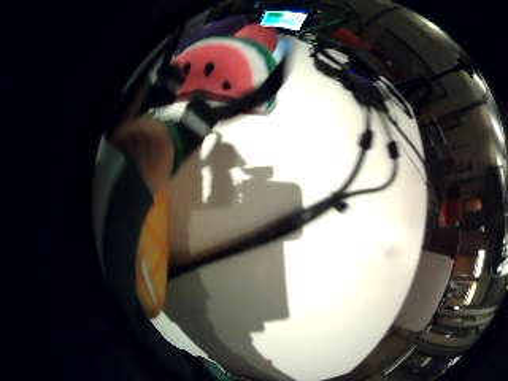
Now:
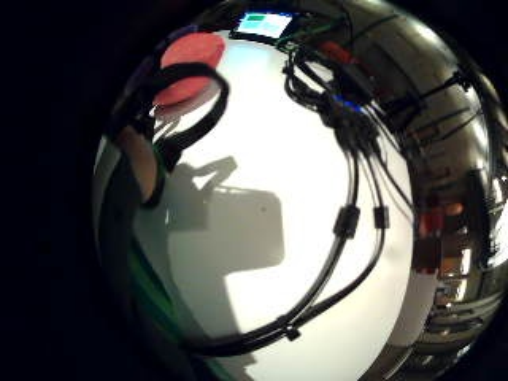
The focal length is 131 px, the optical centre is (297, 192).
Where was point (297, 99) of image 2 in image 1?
[324, 72]
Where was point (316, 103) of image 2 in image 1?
[337, 75]
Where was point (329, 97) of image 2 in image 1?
[346, 71]
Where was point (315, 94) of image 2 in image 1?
[335, 70]
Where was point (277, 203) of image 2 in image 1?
moved
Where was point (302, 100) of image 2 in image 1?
[327, 73]
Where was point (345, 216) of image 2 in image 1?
[363, 136]
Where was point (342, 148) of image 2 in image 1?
[358, 103]
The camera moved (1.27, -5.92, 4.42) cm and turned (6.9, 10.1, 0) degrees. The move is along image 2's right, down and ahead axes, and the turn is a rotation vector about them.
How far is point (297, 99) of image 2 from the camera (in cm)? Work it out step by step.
Match in image 1: (324, 72)
Lens distortion: too large to triangulate
Estimated depth ≈ 10.9 cm
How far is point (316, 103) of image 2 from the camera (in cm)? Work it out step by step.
Match in image 1: (337, 75)
Lens distortion: too large to triangulate
Estimated depth ≈ 11.5 cm
